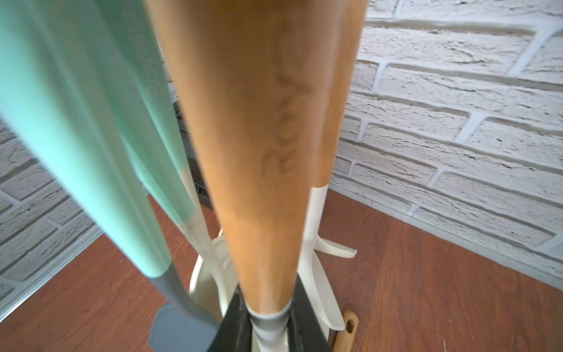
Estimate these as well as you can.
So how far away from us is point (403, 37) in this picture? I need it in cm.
22.5 cm

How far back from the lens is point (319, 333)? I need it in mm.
61 mm

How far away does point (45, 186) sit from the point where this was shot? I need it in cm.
39.4 cm

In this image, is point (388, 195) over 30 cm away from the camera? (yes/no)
yes

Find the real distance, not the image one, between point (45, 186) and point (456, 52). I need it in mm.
693 mm

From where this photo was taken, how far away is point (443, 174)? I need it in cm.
30.3 cm

